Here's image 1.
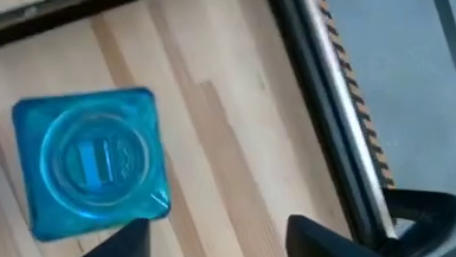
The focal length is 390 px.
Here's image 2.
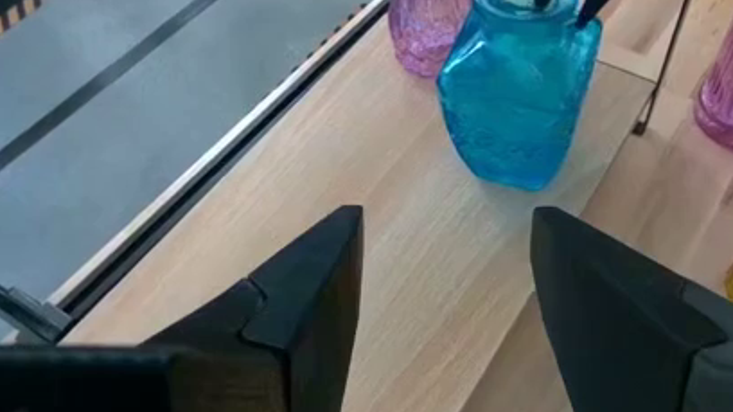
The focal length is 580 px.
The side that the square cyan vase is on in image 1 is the left.
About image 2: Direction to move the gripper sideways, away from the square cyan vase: left.
